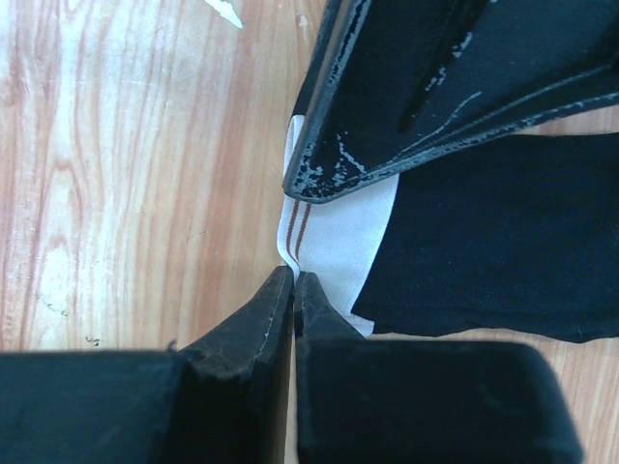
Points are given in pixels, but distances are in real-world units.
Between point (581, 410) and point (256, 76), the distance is 0.222 m.
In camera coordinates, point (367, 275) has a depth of 0.163 m.
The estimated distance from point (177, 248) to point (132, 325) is 0.030 m.
